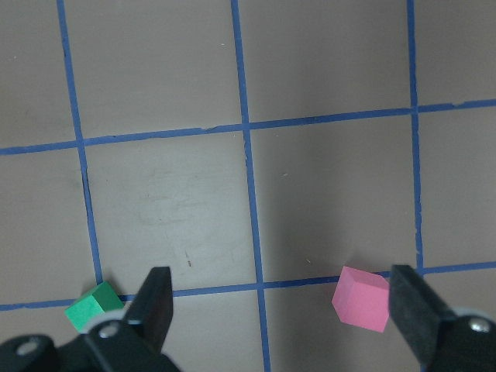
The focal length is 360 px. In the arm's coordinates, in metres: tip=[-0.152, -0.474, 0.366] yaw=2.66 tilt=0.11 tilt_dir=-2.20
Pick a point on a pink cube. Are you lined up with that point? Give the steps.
Pink cube: pixel (362, 291)
Spot straight below the gripper: (264, 187)
Gap right in the picture ~ 0.124 m
Gap up in the picture ~ -0.131 m
Picture right, in the arm's axes = (cos(yaw), sin(yaw)) = (cos(2.66), sin(2.66)) = (-0.886, 0.463)
Picture up, in the arm's axes = (-sin(yaw), cos(yaw)) = (-0.463, -0.886)
Move = gap right * picture right + gap up * picture up = 0.124 * (-0.886, 0.463) + (-0.131) * (-0.463, -0.886) = (-0.049, 0.173) m
Target = tip + move = (-0.152, -0.474) + (-0.049, 0.173) = (-0.201, -0.301) m
Length of the move = sqrt((-0.049)**2 + 0.173**2) = 0.180 m
Lined up (within 0.02 m)? 0.180 >= 0.02, so no
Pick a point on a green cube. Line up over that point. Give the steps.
Green cube: pixel (101, 300)
Spot straight below the gripper: (264, 187)
Gap right in the picture ~ -0.229 m
Gap up in the picture ~ -0.151 m
Picture right, in the arm's axes = (cos(yaw), sin(yaw)) = (cos(2.66), sin(2.66)) = (-0.886, 0.463)
Picture up, in the arm's axes = (-sin(yaw), cos(yaw)) = (-0.463, -0.886)
Move = gap right * picture right + gap up * picture up = -0.229 * (-0.886, 0.463) + (-0.151) * (-0.463, -0.886) = (0.273, 0.028) m
Target = tip + move = (-0.152, -0.474) + (0.273, 0.028) = (0.121, -0.446) m
Length of the move = sqrt(0.273**2 + 0.028**2) = 0.274 m
Already lined up (within 0.02 m)? 0.274 >= 0.02, so no
